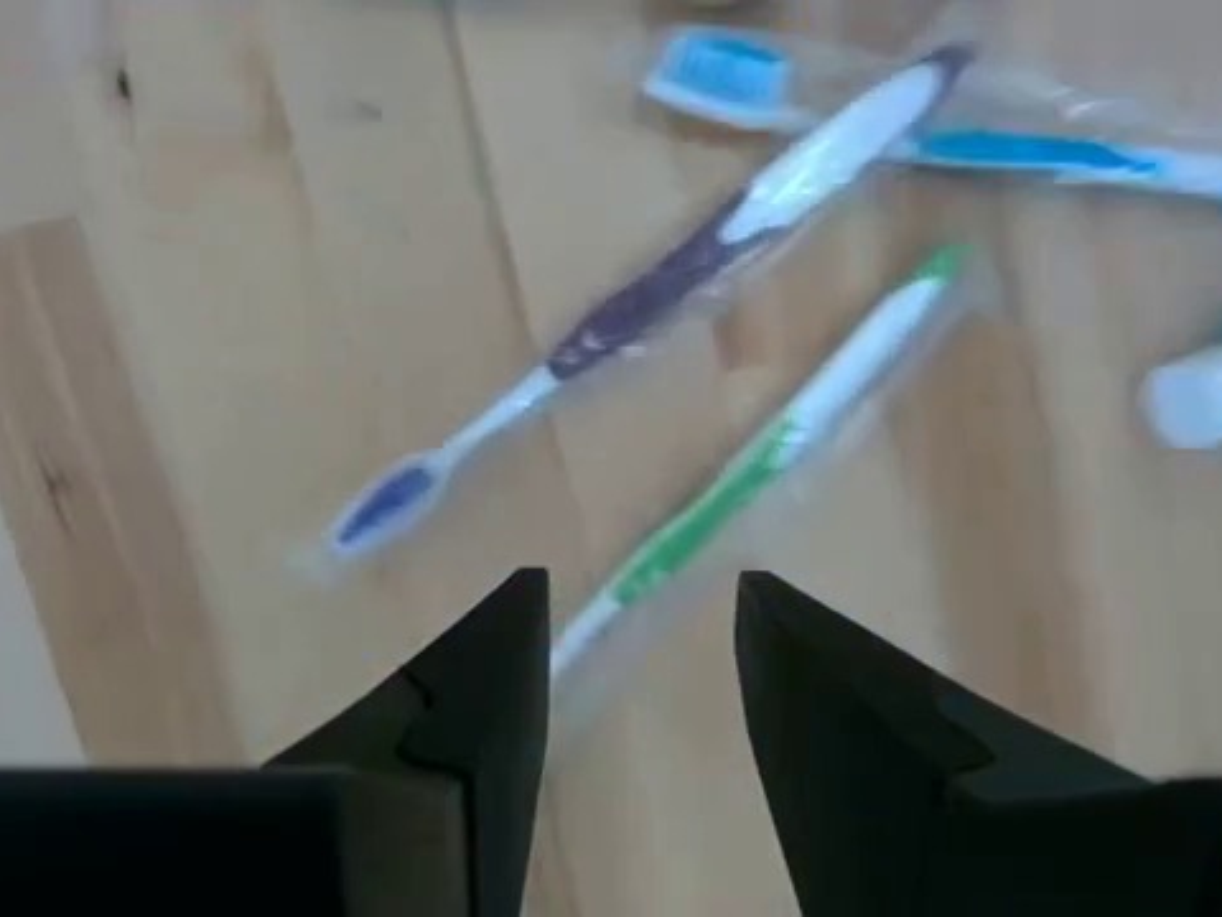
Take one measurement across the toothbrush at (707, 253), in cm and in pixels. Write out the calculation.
Actual size ~ 19.6 cm
Opposite edges: (333, 554), (967, 46)
Apparent size = sqrt((967 - 333)**2 + (554 - 46)**2) = 812 px
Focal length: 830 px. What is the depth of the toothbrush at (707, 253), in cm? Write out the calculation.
Distance = focal length * actual size / apparent size = 830 * 19.6 / 812 = 20.0 cm
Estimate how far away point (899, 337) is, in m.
0.206
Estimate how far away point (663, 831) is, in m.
0.218
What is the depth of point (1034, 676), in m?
0.220
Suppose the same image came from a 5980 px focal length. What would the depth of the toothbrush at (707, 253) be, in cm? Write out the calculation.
Distance = focal length * actual size / apparent size = 5980 * 19.6 / 812 = 144.3 cm
